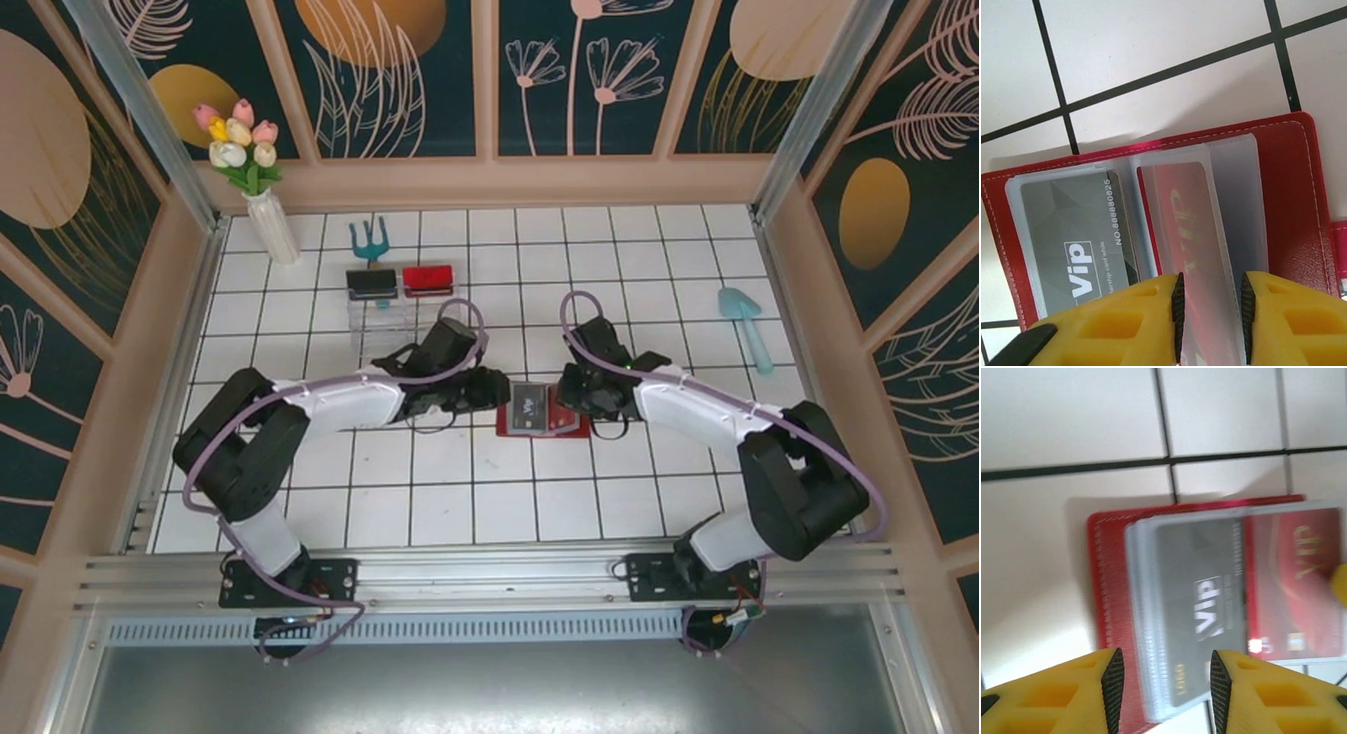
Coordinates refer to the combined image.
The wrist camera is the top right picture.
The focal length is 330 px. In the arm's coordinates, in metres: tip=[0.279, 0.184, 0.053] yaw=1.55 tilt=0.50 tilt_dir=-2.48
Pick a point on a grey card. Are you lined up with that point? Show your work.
Grey card: at (1075, 224)
Where the gripper would land: (1237, 256)
Error right in the image: about -0.071 m
Error up in the image: about 0.007 m
Image right, in the arm's axes = (cos(yaw), sin(yaw)) = (cos(1.55), sin(1.55)) = (0.021, 1.000)
Image up, in the arm's axes = (-sin(yaw), cos(yaw)) = (-1.000, 0.021)
Move = error right * image right + error up * image up = -0.071 * (0.021, 1.000) + 0.007 * (-1.000, 0.021) = (-0.008, -0.071) m
Goal = tip + move = (0.279, 0.184) + (-0.008, -0.071) = (0.271, 0.113) m
Distance to move = sqrt((-0.008)^2 + (-0.071)^2) = 0.071 m
Lined up (within 0.02 m)? 0.071 >= 0.02, so no
